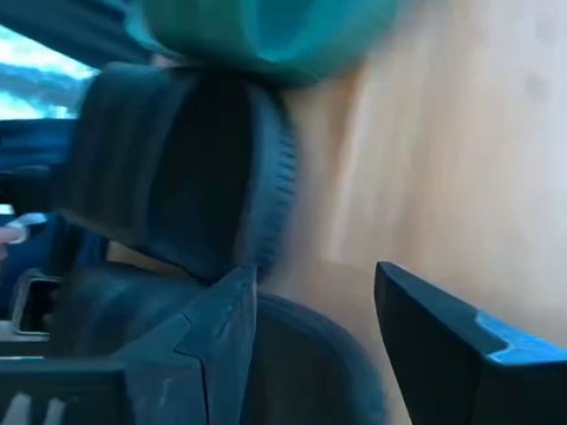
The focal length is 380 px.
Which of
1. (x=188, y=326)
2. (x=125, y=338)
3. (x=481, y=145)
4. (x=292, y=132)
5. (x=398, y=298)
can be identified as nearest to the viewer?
(x=188, y=326)

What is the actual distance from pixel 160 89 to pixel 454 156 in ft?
0.427

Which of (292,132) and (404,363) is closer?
(404,363)

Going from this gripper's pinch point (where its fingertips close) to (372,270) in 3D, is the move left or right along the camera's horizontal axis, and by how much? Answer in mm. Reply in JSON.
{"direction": "right", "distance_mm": 21}

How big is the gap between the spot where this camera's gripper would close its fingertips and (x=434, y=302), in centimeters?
3.7

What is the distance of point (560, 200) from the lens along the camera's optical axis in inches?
3.83

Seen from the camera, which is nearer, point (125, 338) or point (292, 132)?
point (125, 338)

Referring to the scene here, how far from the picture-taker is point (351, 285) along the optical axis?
0.455ft

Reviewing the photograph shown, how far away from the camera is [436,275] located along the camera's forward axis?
0.384ft

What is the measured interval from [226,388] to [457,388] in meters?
0.041

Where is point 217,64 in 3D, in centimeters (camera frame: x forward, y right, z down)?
(17.3, -3.0, -6.7)

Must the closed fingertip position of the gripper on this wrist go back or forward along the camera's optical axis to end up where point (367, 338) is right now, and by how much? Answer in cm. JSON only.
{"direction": "forward", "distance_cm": 2.1}

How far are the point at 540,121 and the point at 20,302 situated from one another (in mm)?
339

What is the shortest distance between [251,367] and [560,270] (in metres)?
0.092

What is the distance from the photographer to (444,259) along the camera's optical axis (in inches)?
4.57

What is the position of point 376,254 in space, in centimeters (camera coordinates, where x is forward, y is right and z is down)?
(13.3, 3.2, 1.5)

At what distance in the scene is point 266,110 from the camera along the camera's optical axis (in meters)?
0.157

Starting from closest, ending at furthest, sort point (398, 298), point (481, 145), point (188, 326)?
1. point (188, 326)
2. point (398, 298)
3. point (481, 145)

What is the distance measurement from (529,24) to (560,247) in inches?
2.56

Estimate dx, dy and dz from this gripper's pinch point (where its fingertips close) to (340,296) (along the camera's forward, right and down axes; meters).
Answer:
(0.032, 0.011, 0.012)

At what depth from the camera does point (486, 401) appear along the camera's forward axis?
57 mm

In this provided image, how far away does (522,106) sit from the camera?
0.352ft

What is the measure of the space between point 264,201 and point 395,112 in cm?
5.8

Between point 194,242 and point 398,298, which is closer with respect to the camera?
point 398,298

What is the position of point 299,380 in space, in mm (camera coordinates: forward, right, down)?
(118, 5, 52)

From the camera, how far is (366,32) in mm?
145

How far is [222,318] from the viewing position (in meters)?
0.071
